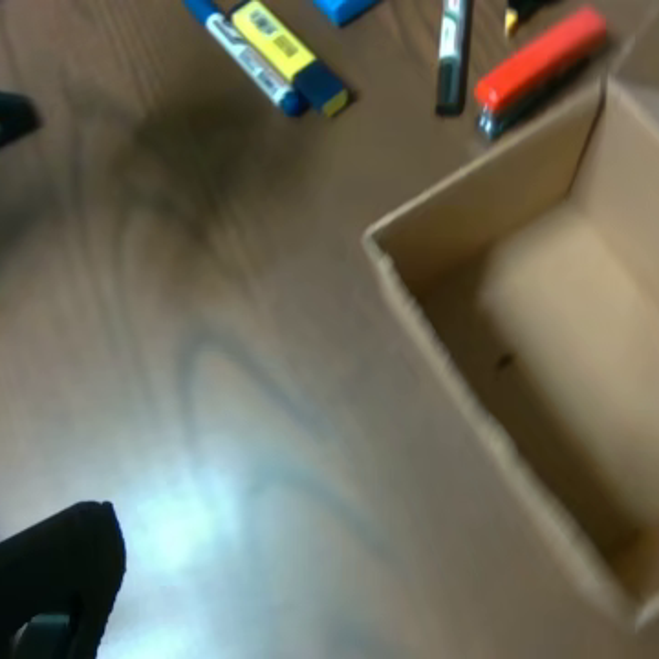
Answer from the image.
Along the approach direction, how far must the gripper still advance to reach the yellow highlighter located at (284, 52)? Something like 37.1cm.
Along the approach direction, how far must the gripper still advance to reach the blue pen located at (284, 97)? Something like 34.9cm.
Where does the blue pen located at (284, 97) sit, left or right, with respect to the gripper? Left, no doubt.
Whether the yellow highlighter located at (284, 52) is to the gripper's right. Nope
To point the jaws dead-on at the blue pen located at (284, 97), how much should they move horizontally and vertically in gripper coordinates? Go 7.6cm to the left and 4.6cm up.
